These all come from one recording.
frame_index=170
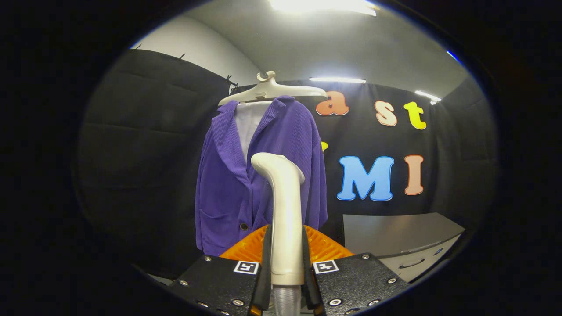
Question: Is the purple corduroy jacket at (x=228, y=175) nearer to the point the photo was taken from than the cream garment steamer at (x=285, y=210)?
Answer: No

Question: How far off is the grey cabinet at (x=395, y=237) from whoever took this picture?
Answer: 0.304 m

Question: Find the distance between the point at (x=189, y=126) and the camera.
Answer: 0.800 m

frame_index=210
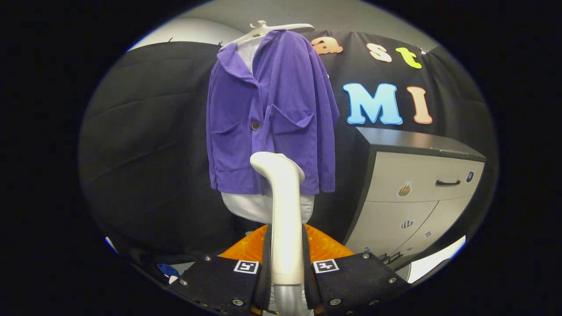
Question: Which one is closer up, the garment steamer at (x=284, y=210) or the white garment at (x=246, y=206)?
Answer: The garment steamer

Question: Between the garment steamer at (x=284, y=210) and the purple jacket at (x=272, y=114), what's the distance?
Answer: 0.266 m

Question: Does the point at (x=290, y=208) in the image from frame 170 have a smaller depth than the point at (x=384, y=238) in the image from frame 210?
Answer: Yes

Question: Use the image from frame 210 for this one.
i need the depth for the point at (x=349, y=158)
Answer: 0.831 m

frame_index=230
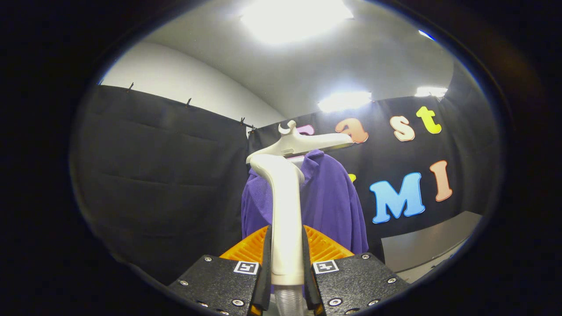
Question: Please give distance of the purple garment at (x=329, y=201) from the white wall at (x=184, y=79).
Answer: 2.285 m

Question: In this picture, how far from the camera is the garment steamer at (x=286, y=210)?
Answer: 0.127 m

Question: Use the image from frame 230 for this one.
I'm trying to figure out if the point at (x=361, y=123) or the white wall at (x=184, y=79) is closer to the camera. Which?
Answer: The point at (x=361, y=123)

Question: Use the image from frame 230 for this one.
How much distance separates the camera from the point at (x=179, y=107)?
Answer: 0.790 m

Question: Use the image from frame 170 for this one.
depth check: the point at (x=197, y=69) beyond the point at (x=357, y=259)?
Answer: Yes

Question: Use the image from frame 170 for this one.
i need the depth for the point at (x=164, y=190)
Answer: 0.632 m

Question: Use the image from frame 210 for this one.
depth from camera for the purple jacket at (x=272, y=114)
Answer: 0.317 m

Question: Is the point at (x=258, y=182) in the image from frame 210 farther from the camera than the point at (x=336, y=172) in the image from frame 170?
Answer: No

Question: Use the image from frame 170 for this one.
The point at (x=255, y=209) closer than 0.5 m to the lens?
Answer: Yes

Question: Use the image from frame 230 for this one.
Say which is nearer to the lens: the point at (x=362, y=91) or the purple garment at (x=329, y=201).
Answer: The purple garment at (x=329, y=201)

